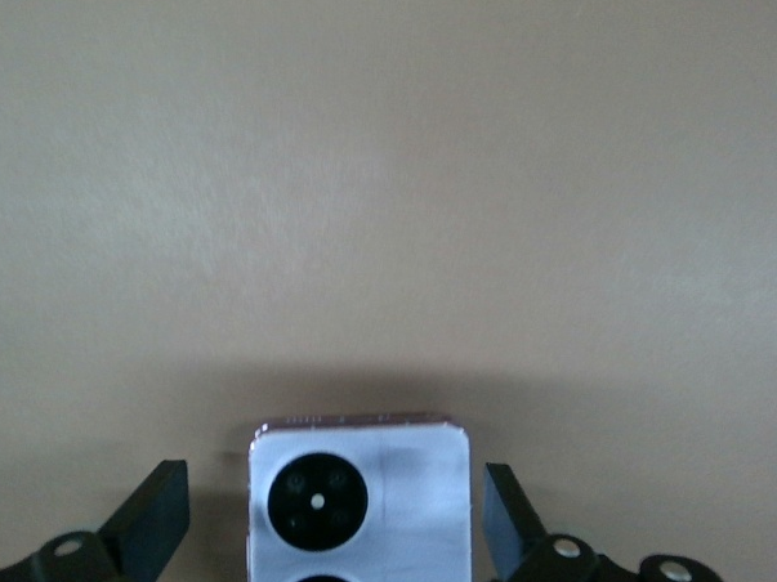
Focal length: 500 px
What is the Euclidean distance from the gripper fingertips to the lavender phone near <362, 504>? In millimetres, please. 25
